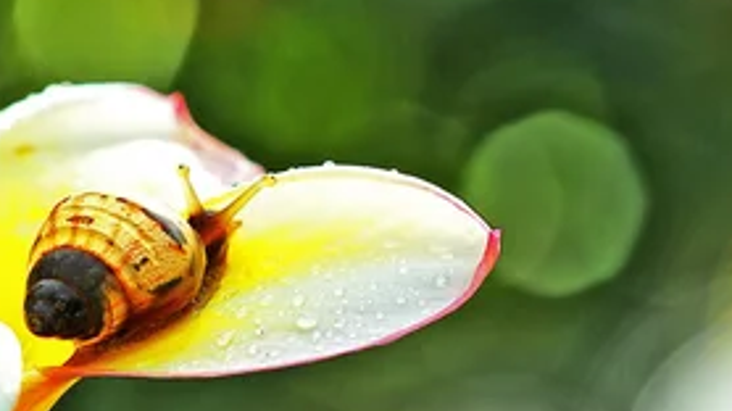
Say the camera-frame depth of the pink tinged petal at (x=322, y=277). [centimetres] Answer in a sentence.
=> The pink tinged petal at (x=322, y=277) appears at a camera distance of 31.9 cm.
